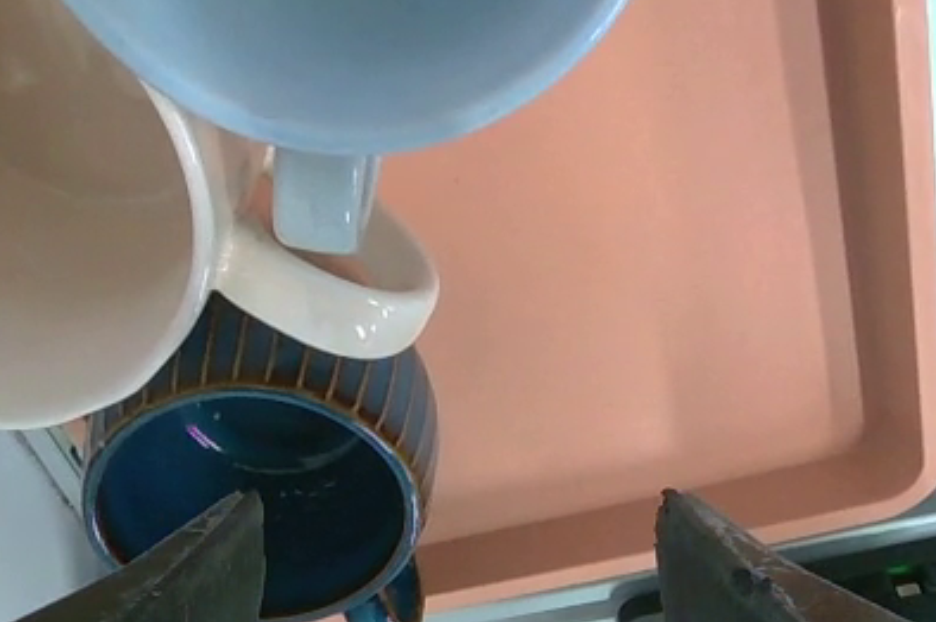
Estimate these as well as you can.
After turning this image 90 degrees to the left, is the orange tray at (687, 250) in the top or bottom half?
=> top
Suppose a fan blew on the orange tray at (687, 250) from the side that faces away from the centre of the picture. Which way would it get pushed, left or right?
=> left
